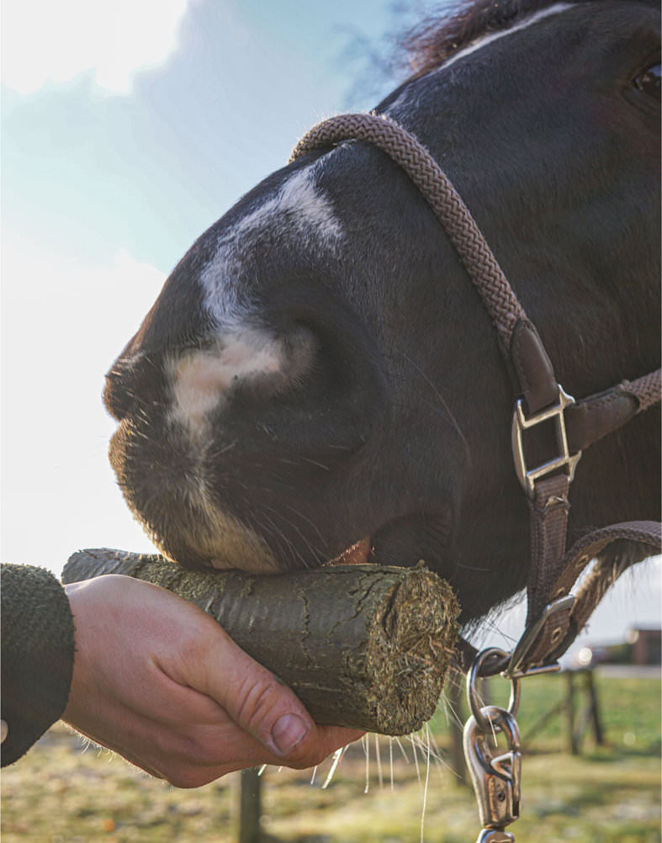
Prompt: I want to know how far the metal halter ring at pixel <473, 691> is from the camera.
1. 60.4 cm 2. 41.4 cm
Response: 1.

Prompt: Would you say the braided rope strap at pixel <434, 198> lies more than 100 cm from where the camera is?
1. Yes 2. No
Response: 2.

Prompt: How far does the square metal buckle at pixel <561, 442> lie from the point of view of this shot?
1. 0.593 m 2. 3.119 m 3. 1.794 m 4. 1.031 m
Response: 1.

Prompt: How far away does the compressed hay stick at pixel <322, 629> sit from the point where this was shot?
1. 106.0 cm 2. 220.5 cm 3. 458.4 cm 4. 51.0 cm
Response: 4.

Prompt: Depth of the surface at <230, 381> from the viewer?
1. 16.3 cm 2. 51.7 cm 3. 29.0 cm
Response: 2.

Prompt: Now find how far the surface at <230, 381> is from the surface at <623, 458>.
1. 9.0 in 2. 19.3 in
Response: 1.

